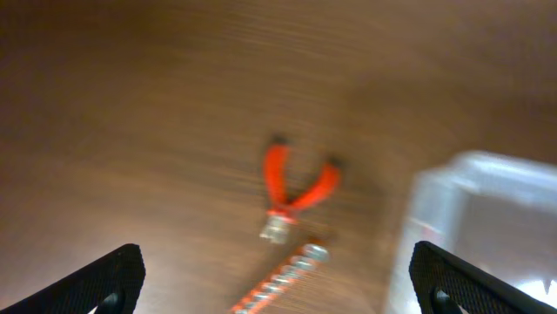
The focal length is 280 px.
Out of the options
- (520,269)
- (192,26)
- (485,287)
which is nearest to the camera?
(485,287)

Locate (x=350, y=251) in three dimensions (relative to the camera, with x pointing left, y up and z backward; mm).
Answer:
(-74, -98, -295)

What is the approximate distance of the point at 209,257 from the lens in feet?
1.016

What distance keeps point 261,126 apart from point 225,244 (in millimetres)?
135

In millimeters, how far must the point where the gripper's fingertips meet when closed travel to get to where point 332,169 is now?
216

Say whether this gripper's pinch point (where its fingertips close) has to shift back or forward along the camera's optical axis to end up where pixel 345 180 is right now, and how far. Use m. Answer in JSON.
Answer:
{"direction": "forward", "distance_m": 0.207}

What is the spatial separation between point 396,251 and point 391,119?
13.9 cm

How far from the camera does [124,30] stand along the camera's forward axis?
1.133 feet

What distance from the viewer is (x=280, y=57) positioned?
0.322 metres

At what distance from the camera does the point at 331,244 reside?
0.977ft

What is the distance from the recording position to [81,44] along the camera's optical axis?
35.0cm

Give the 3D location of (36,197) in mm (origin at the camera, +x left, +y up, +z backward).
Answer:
(293, -48, -337)

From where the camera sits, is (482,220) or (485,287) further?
(482,220)

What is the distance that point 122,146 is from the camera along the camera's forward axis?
33.1 centimetres

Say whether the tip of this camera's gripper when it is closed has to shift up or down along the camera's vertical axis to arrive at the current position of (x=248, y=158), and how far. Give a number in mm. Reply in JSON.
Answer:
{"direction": "up", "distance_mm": 33}

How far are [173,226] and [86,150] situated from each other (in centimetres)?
14.3

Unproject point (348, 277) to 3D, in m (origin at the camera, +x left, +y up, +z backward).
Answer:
(-0.072, -0.125, -0.293)

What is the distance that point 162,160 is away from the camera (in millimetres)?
325

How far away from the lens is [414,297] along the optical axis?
0.286 meters

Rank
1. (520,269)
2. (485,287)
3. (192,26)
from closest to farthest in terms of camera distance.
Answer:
(485,287) < (520,269) < (192,26)

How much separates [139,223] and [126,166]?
0.225 feet

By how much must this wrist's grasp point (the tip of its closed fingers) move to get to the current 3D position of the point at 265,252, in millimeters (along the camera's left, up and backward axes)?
(14, -68, -209)

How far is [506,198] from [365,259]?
0.511 feet

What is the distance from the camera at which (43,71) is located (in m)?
0.352

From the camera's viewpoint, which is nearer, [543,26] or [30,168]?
[543,26]

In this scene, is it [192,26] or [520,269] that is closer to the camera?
[520,269]

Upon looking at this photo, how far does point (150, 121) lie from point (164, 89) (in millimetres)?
41
